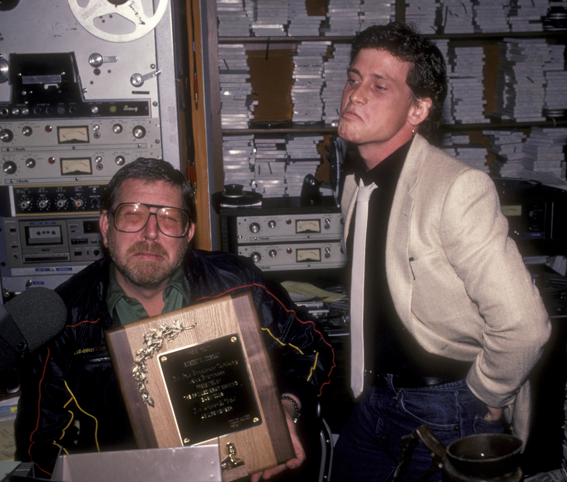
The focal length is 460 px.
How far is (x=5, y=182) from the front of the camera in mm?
1774

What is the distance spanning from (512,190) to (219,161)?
67.3 inches

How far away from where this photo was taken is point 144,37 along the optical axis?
171 cm

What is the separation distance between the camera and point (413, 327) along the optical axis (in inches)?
46.9

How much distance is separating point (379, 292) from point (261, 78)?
230 cm

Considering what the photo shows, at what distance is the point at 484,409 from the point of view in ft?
4.17

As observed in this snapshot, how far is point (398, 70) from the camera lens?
1.33m

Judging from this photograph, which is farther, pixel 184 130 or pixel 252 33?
pixel 252 33

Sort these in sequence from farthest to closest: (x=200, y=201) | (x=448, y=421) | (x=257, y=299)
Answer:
(x=200, y=201) > (x=257, y=299) > (x=448, y=421)

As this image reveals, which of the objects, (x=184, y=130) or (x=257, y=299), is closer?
(x=257, y=299)

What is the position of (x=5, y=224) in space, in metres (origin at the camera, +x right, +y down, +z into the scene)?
(-1.09, -0.07, 1.81)

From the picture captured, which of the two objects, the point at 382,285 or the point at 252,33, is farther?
the point at 252,33

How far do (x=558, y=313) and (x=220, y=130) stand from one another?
210 centimetres

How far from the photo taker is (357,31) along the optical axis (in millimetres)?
2895

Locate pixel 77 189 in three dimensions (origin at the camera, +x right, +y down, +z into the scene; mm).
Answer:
(-808, -203, 1824)

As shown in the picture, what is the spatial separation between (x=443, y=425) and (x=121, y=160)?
4.73 ft

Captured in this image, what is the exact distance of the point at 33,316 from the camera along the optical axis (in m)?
0.95

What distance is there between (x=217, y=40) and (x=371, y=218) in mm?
1922

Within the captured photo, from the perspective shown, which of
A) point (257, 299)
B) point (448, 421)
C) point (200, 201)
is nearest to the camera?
point (448, 421)

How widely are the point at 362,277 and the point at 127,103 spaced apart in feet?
3.66

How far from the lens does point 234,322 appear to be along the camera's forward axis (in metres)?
1.02

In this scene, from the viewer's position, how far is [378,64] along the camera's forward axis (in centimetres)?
133

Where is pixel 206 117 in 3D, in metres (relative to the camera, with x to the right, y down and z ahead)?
(-0.45, -0.72, 2.72)
